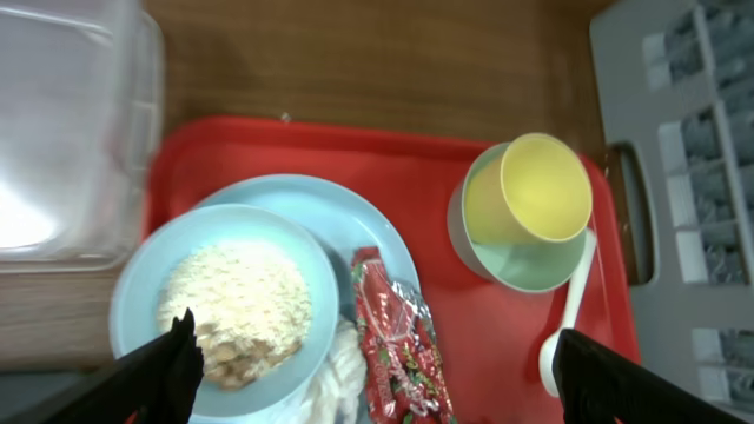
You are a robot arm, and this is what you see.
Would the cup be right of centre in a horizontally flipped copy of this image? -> no
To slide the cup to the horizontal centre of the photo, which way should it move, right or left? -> left
